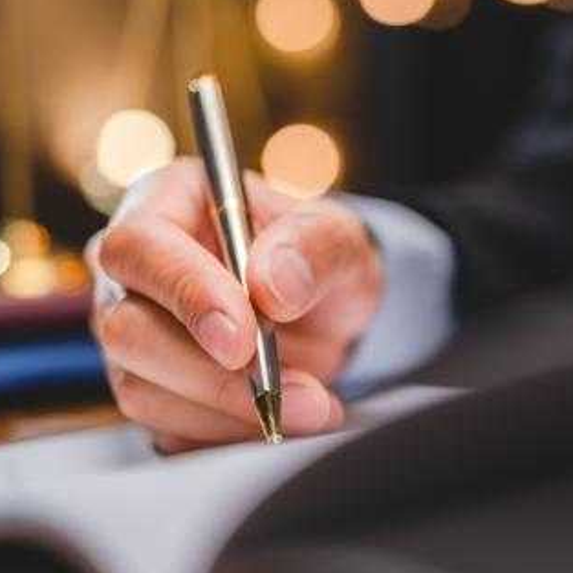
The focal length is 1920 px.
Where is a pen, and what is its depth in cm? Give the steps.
Location: (235, 237)
Edge pixels: (202, 75), (279, 442)
Apparent size = sqrt((279 - 202)^2 + (442 - 75)^2) = 375 px
Physical size ≈ 13.7 cm
Depth = focal length * physical size / apparent size = 1920 * 13.7 / 375 = 70.1 cm
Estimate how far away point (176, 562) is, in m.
0.54
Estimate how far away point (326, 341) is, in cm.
76.6
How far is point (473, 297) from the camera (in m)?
0.95
